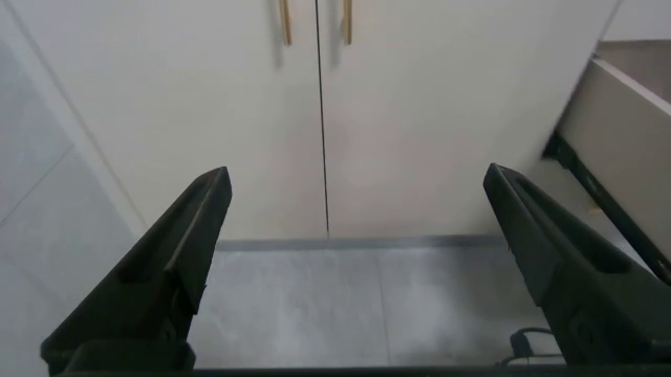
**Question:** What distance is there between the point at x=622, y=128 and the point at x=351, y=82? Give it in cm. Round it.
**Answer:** 41

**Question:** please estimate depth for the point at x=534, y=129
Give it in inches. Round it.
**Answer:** 25

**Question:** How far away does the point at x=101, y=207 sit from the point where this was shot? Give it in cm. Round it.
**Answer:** 68

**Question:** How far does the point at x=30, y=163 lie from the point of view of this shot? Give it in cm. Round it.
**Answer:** 52

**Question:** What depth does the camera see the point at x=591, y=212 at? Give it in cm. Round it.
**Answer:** 78

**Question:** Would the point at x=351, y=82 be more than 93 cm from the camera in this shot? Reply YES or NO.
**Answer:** NO

